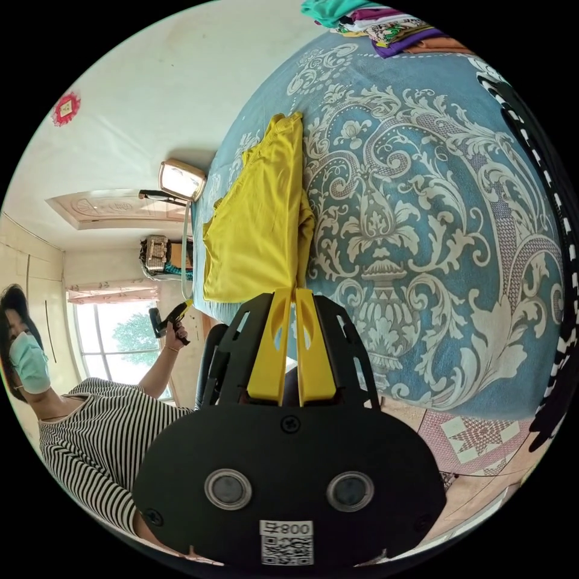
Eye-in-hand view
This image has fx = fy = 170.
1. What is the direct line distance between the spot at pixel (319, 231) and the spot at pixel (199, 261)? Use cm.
123 centimetres
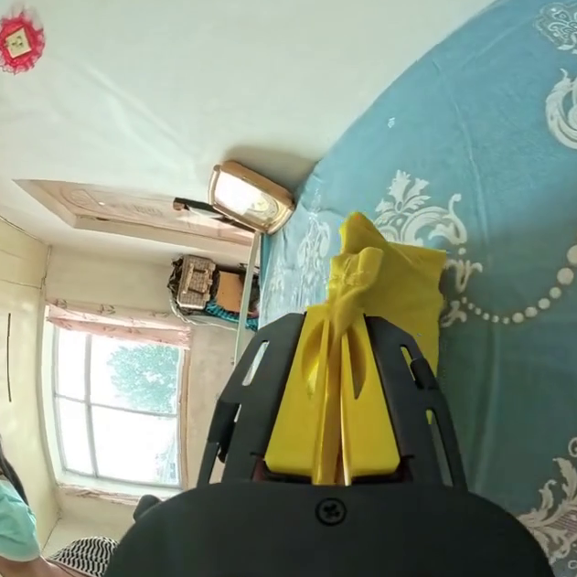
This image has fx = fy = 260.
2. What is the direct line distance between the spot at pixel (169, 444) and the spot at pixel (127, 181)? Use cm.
409 centimetres
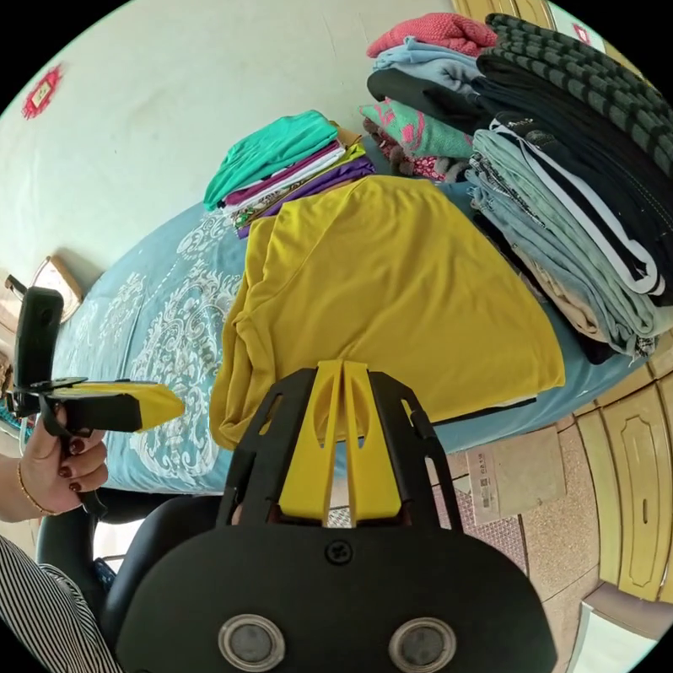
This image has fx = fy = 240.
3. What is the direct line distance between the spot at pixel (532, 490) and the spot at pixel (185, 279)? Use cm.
145 centimetres
